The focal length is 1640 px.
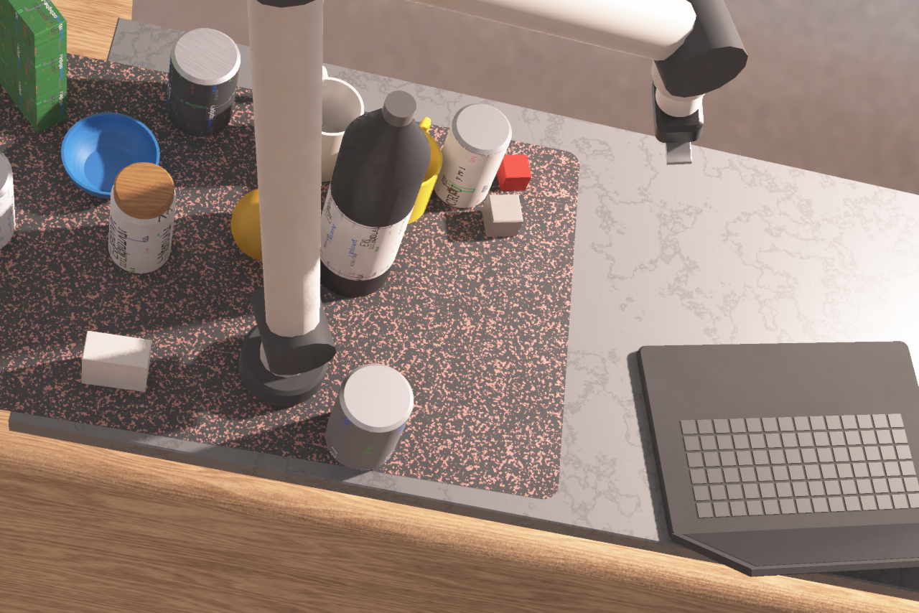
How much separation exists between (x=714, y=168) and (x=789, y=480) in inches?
15.81

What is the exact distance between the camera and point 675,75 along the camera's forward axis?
4.240 feet

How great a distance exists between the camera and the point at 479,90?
2.18 meters

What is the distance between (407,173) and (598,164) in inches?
16.28

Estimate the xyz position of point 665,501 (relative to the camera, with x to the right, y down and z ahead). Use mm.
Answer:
(218, 206, 1738)

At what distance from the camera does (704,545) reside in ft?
5.40

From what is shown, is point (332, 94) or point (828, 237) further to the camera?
point (828, 237)

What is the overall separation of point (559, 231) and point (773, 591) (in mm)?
1055

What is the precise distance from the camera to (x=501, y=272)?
183.4 centimetres

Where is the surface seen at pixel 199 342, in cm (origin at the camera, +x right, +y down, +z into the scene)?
(-27.2, 3.8, 171.9)

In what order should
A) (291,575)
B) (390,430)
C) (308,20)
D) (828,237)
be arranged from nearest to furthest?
(308,20), (390,430), (828,237), (291,575)

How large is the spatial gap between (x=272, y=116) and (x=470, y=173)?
1.898ft

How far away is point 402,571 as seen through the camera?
256.5 centimetres

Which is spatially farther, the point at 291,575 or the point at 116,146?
the point at 291,575

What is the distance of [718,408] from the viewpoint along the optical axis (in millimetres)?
1799

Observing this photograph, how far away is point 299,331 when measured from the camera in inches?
62.49

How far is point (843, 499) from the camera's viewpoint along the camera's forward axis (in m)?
1.78

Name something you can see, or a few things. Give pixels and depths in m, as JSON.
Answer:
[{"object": "bottle", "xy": [372, 197], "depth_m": 1.595}, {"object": "can", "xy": [202, 82], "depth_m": 1.736}]
